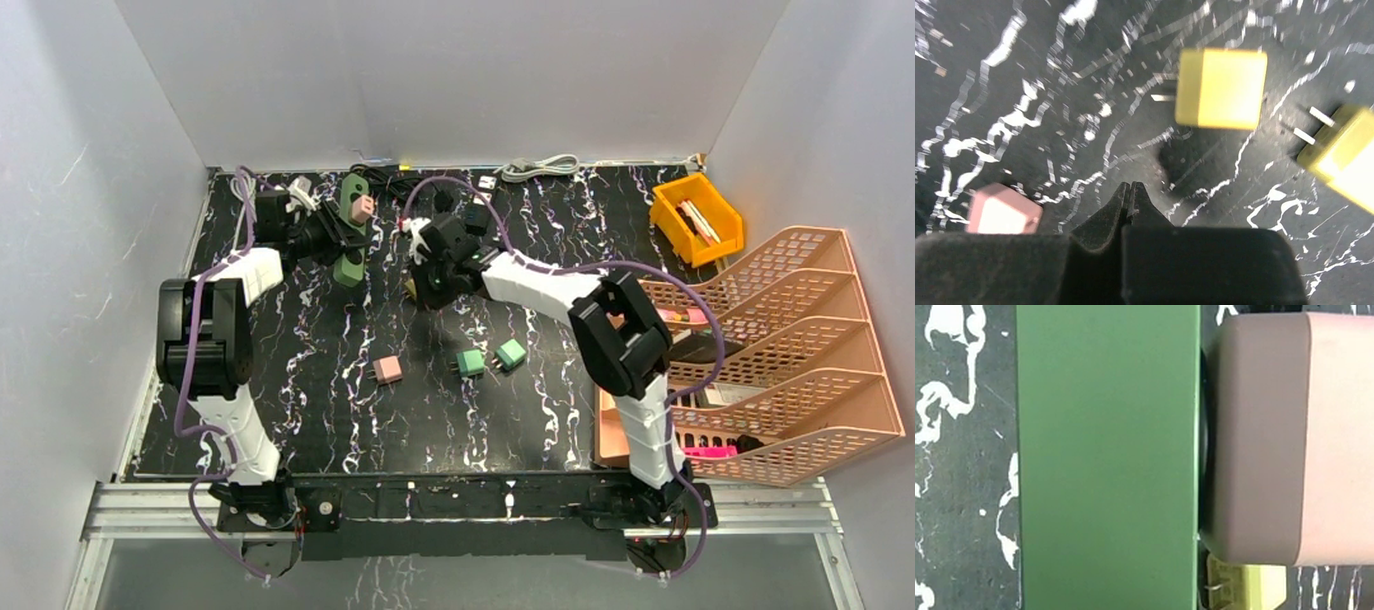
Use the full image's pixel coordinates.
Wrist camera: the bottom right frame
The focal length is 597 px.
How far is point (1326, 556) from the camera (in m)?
0.101
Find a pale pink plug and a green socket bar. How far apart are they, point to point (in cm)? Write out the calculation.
Pale pink plug: pixel (1356, 436), depth ≈ 9.7 cm
Green socket bar: pixel (1109, 450), depth ≈ 9.0 cm
Gap in the image plane ≈ 4.1 cm
Depth gap = 9.7 - 9.0 = 0.7 cm
Distance = sqrt(gap in the image plane^2 + depth gap^2) = sqrt(4.1^2 + 0.7^2) = 4.2 cm
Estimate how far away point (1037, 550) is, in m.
0.091
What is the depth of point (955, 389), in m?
0.204
